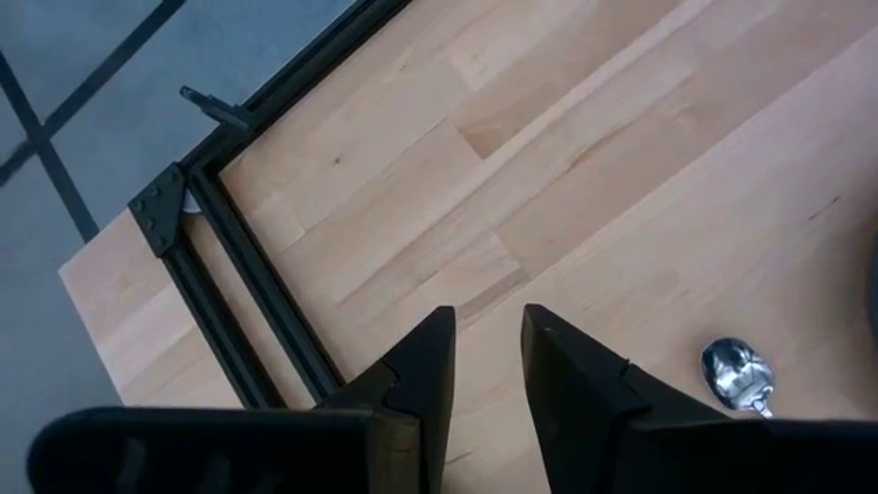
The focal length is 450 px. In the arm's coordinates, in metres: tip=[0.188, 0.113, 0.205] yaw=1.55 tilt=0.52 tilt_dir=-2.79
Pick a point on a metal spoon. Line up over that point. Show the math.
Metal spoon: pixel (738, 375)
Spot straight below the gripper: (519, 315)
Gap right in the picture ≈ 0.136 m
Gap up in the picture ≈ -0.037 m
Picture right, in the arm's axes = (cos(yaw), sin(yaw)) = (cos(1.55), sin(1.55)) = (0.021, 1.000)
Picture up, in the arm's axes = (-sin(yaw), cos(yaw)) = (-1.000, 0.021)
Move = gap right · picture right + gap up · picture up = 0.136 · (0.021, 1.000) + (-0.037) · (-1.000, 0.021) = (0.040, 0.135) m
Target = tip + move = (0.188, 0.113) + (0.040, 0.135) = (0.228, 0.248) m
Distance to move = √(0.040² + 0.135²) = 0.141 m
Lined up before the move (within 0.02 m)? 0.141 ≥ 0.02, so no
